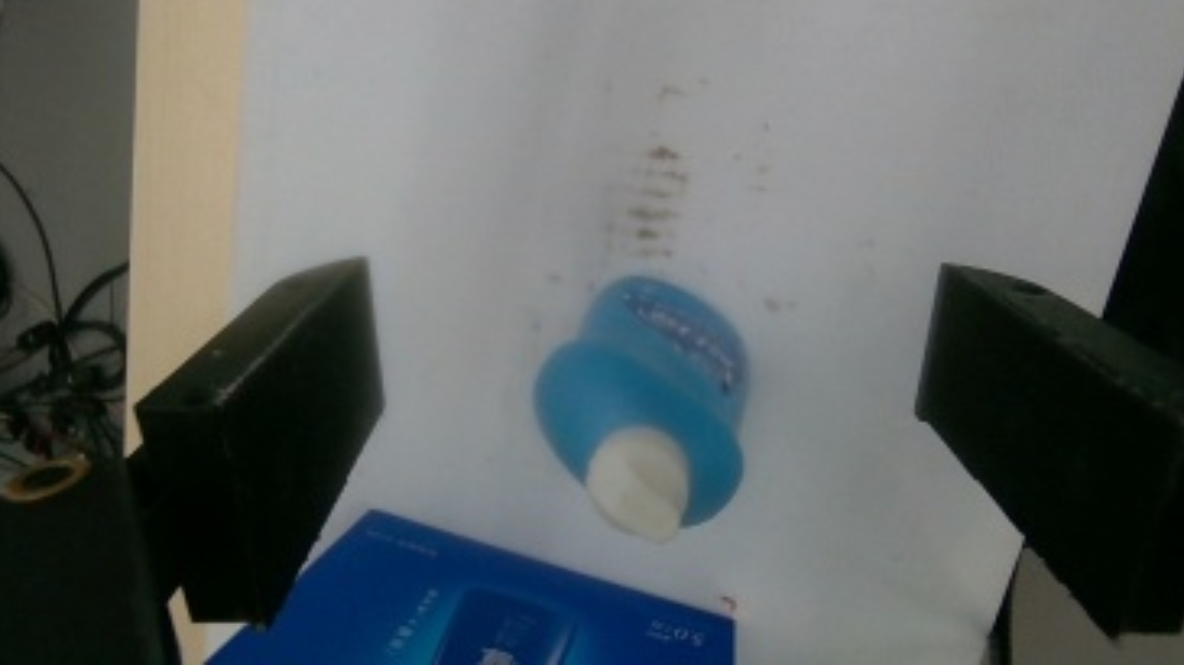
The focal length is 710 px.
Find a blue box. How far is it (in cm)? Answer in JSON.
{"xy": [416, 595], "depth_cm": 39.5}
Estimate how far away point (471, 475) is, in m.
0.448
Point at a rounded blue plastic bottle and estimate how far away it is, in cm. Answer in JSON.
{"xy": [640, 394], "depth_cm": 24.8}
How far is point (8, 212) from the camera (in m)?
1.243
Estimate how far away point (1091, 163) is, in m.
0.348
